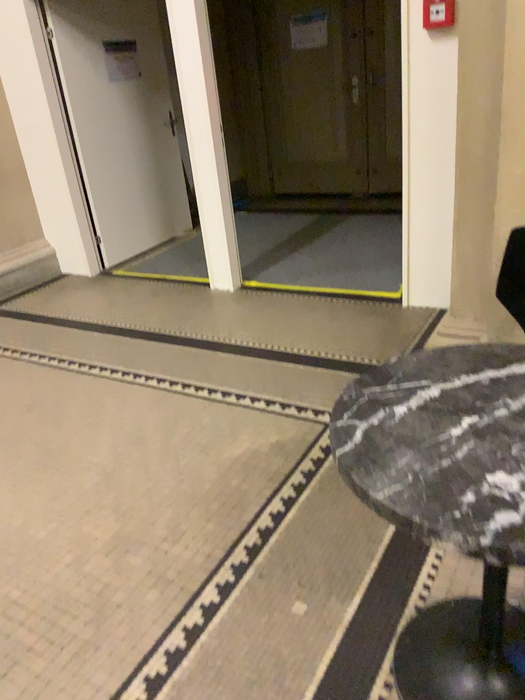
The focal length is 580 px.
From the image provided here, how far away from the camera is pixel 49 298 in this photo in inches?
167

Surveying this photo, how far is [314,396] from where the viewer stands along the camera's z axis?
2.58 metres

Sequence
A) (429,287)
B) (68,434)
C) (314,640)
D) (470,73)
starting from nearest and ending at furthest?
1. (314,640)
2. (470,73)
3. (68,434)
4. (429,287)

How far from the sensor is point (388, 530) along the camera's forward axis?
1830mm

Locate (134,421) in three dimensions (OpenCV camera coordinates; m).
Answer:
(-0.57, 0.35, 2.58)

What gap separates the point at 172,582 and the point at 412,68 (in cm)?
260

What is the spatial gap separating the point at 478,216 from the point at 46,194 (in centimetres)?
350

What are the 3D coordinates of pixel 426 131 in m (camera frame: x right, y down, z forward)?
(0.84, -1.08, 2.95)

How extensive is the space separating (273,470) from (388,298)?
66.5 inches

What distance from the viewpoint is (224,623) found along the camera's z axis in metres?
1.57

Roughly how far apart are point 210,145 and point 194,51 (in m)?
0.54

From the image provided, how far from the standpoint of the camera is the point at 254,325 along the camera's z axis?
3375mm

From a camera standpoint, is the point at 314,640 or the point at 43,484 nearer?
the point at 314,640

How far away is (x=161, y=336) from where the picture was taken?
133 inches

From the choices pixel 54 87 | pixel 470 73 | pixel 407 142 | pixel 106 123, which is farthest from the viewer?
pixel 106 123

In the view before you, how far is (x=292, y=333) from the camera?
3.22 metres

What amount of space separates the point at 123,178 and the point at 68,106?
2.37ft

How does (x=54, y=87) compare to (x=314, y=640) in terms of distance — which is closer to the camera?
(x=314, y=640)

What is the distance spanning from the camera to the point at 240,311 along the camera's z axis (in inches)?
141

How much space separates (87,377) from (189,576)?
1543 millimetres

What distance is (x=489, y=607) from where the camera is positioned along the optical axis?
146 centimetres

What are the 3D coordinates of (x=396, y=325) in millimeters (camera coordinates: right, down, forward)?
(734, -92, 3146)

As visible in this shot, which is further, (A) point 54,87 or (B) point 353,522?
(A) point 54,87
